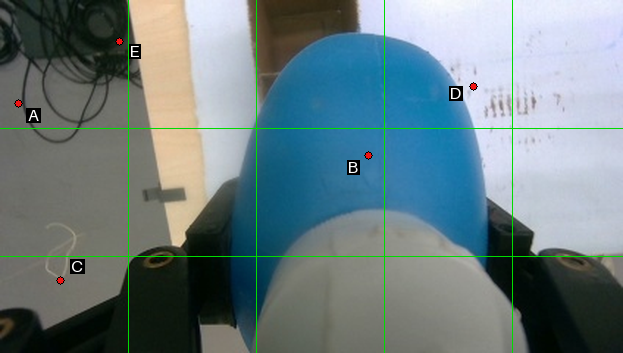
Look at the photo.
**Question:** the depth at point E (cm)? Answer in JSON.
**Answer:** {"answer_cm": 114}

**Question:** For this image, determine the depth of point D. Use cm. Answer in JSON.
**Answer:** {"answer_cm": 45}

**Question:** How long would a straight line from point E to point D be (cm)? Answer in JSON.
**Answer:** {"answer_cm": 121}

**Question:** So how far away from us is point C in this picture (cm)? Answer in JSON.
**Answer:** {"answer_cm": 132}

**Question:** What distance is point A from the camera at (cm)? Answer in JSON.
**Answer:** {"answer_cm": 120}

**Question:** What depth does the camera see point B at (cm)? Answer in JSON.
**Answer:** {"answer_cm": 7}

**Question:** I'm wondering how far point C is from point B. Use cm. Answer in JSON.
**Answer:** {"answer_cm": 169}

